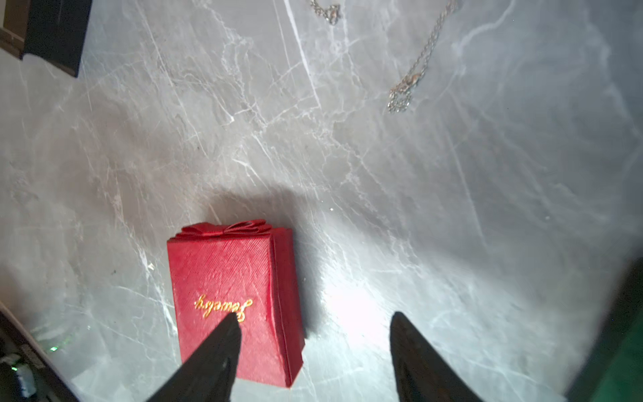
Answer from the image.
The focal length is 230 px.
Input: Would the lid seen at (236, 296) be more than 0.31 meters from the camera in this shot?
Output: No
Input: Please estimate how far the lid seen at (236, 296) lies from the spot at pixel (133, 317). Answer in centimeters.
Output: 16.8
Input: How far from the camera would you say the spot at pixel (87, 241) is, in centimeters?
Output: 24.0
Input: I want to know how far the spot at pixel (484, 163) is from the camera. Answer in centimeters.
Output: 12.4
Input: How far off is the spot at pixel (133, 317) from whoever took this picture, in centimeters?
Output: 22.5
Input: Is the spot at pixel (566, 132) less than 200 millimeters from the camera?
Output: Yes
